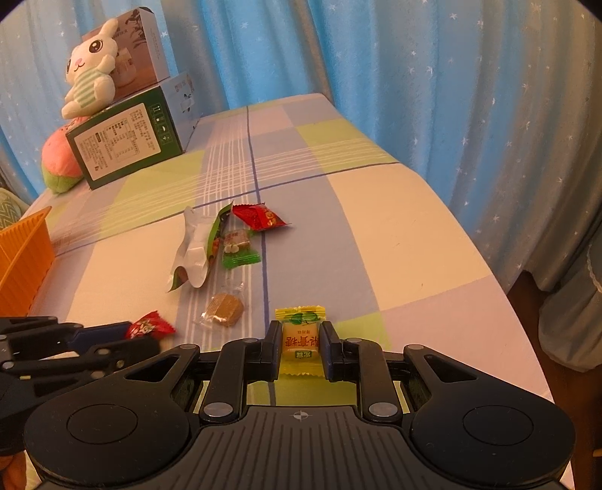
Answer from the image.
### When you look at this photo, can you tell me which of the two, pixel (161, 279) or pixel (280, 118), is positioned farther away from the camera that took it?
pixel (280, 118)

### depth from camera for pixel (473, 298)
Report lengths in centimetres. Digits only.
17.3

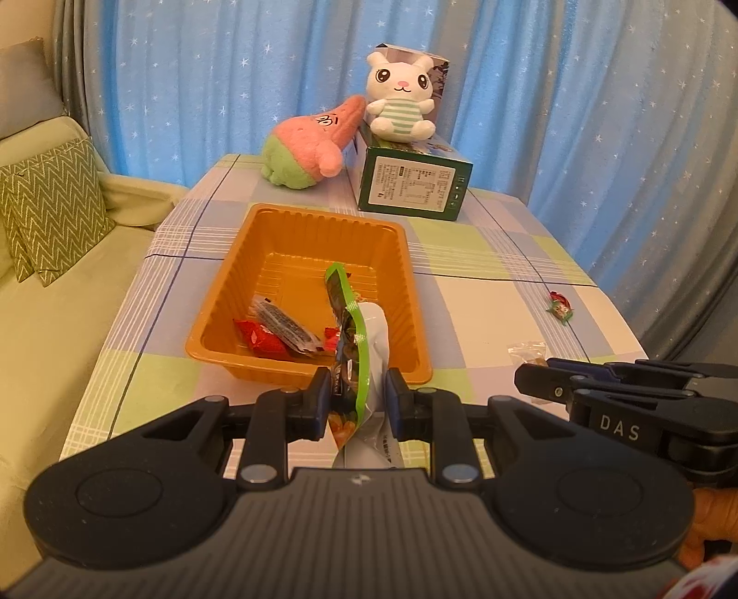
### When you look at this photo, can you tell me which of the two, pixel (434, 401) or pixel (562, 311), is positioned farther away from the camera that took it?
pixel (562, 311)

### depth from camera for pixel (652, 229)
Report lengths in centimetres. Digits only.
86.8

